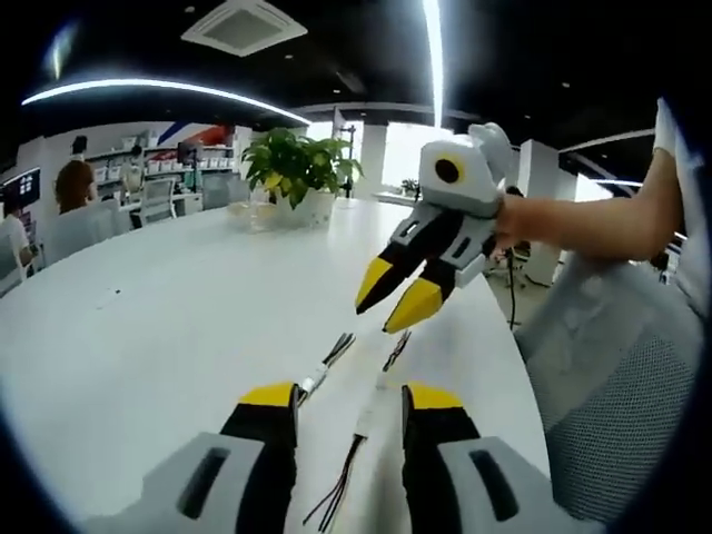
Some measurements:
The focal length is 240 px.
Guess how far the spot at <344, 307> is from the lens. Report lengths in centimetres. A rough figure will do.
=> Roughly 31 centimetres from the viewpoint.
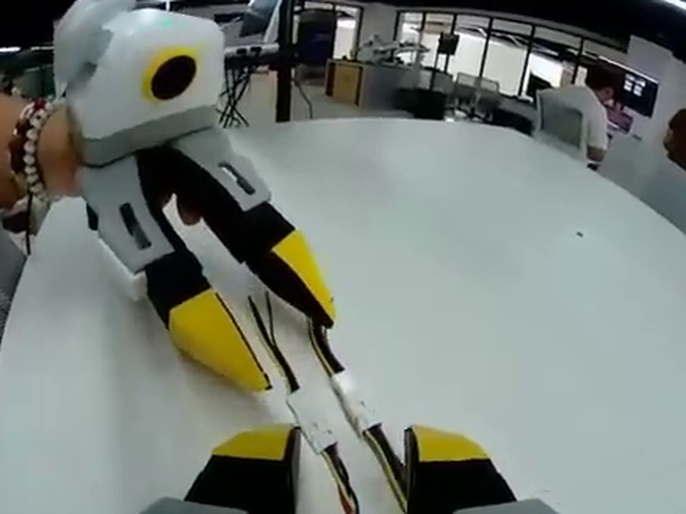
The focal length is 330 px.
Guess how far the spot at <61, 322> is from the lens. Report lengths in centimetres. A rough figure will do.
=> Roughly 17 centimetres from the viewpoint.
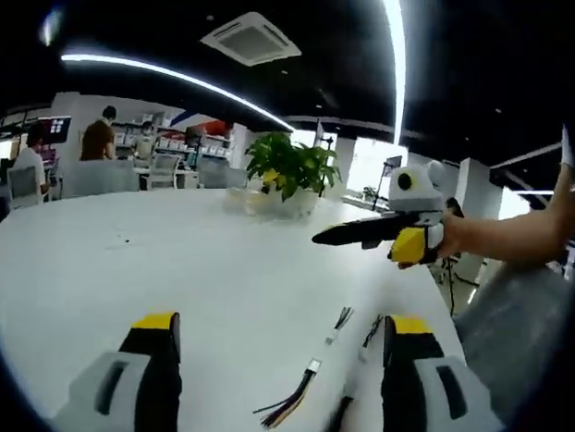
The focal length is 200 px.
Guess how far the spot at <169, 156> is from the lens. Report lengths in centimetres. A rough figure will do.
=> Roughly 247 centimetres from the viewpoint.
